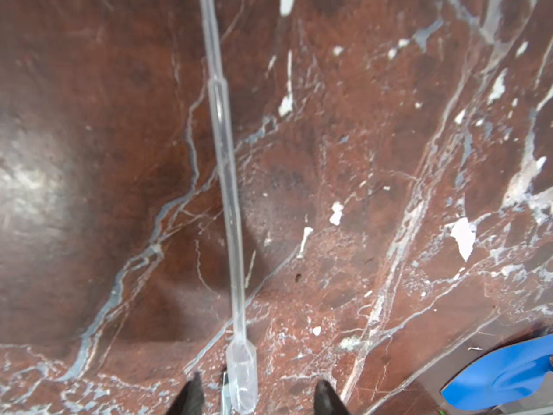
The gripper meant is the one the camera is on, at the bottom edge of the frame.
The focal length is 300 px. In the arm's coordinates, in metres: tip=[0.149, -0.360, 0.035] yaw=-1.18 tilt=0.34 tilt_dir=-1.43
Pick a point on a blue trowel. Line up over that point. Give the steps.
Blue trowel: pixel (505, 376)
Spot straight below the gripper: (232, 332)
Gap right in the image ~ 0.198 m
Gap up in the image ~ -0.105 m
Image right, in the arm's axes = (cos(yaw), sin(yaw)) = (cos(-1.18), sin(-1.18)) = (0.381, -0.925)
Image up, in the arm's axes = (-sin(yaw), cos(yaw)) = (0.925, 0.381)
Move = gap right * image right + gap up * image up = 0.198 * (0.381, -0.925) + (-0.105) * (0.925, 0.381) = (-0.022, -0.223) m
New position = tip + move = (0.149, -0.360) + (-0.022, -0.223) = (0.127, -0.583) m
Length of the move = sqrt((-0.022)**2 + (-0.223)**2) = 0.224 m
Lined up before moving (within 0.02 m)? 0.224 >= 0.02, so no
